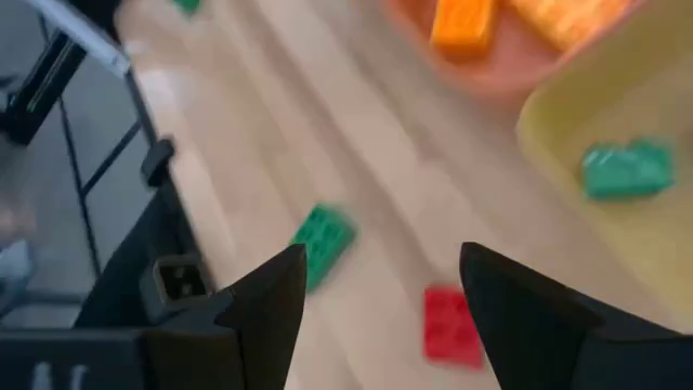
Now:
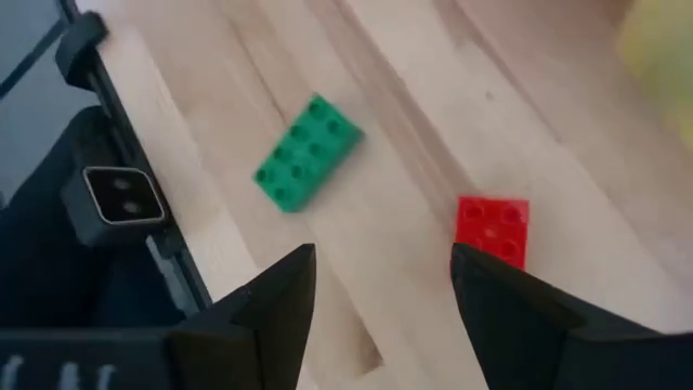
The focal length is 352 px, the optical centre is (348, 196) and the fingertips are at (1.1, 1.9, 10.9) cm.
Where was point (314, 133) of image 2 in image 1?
[316, 234]
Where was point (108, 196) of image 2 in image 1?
[171, 284]
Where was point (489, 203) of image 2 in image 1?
[446, 296]
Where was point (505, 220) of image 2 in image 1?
[460, 310]
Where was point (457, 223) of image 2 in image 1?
[422, 312]
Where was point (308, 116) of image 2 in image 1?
[310, 221]
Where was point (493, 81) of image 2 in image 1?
[449, 189]
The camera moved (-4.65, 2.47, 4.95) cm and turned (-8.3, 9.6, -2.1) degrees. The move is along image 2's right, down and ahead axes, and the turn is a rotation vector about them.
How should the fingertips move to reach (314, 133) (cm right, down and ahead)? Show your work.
In image 1: (316, 234)
Lens distortion: small
Corrected for the turn = (316, 234) rotated by (8.3, -9.6, 2.1) degrees = (255, 181)
Shift in x = 255 - 314 = -59 px
Pixels from centre = 255 - 348 = -93 px
Depth = (focal length * move right - pixels from centre * move ahead) / shift = (352 * (-4.65) - (-93) * 4.95) / (-59) = (-1636.8 - (-460.35)) / (-59) = -1176.45 / (-59) = 19.9 cm
Right of the camera = (x - centre x) * depth / focal length = (314 - 348) * 19.9 / 352 = -1.9 cm
Down from the camera = (y - centre y) * depth / focal length = (133 - 196) * 19.9 / 352 = -3.6 cm
From the fingertips = (right, down, depth) - fingertips = (-1.9, -3.6, 19.9) - (1.1, 1.9, 10.9) = (-3.0, -5.5, 9.0) cm
Between the fingers? no
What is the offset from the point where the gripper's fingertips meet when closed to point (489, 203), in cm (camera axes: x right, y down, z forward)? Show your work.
In image 1: (446, 296)
Lens distortion: small
Corrected for the turn = (446, 296) rotated by (8.3, -9.6, 2.1) degrees = (380, 243)
Shift in x = 380 - 489 = -109 px
Pixels from centre = 380 - 348 = 32 px
Depth = (focal length * move right - pixels from centre * move ahead) / shift = (352 * (-4.65) - 32 * 4.95) / (-109) = (-1636.8 - 158.4) / (-109) = -1795.2 / (-109) = 16.5 cm
Right of the camera = (x - centre x) * depth / focal length = (489 - 348) * 16.5 / 352 = 6.6 cm
Down from the camera = (y - centre y) * depth / focal length = (203 - 196) * 16.5 / 352 = 0.3 cm
From the fingertips = (right, down, depth) - fingertips = (6.6, 0.3, 16.5) - (1.1, 1.9, 10.9) = (5.5, -1.6, 5.6) cm
Between the fingers? no
